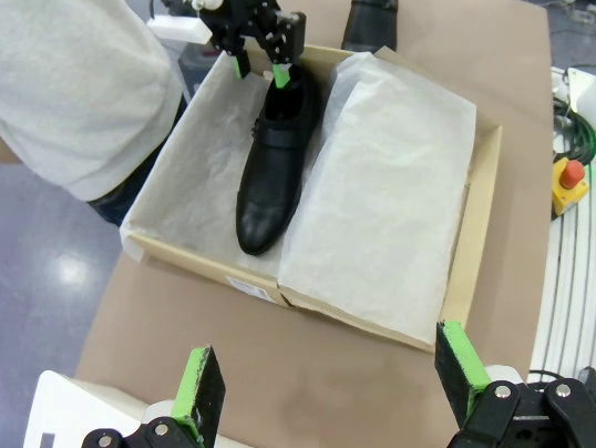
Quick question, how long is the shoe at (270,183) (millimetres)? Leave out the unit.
253

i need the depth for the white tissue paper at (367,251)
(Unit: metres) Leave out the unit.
0.418

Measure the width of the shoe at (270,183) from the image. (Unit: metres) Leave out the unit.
0.070

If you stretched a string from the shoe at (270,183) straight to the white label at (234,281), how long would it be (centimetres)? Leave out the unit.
13.0

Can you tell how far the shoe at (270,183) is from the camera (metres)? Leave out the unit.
0.488

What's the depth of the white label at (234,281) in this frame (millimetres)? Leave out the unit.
438

